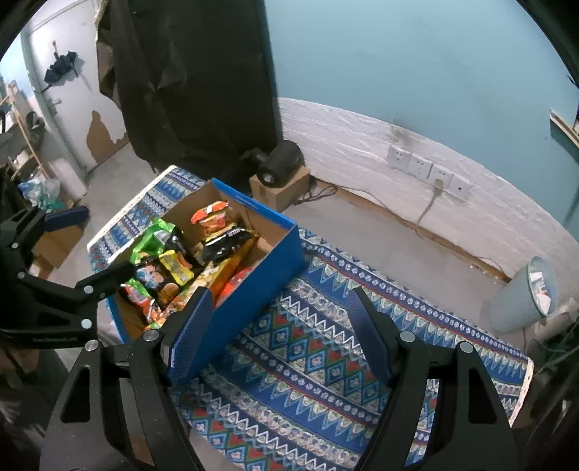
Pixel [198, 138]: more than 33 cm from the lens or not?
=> Yes
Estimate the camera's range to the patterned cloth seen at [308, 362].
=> About 30.6 cm.
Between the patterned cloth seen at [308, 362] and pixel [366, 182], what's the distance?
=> My estimate is 78.2 cm.
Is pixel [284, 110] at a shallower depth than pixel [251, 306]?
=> No
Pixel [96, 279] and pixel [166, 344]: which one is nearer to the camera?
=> Pixel [166, 344], it seems.
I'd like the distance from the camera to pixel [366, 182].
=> The depth is 88.1 cm.
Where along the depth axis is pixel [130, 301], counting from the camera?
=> Around 32.9 cm.
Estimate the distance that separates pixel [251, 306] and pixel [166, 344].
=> Close to 25.4 cm.
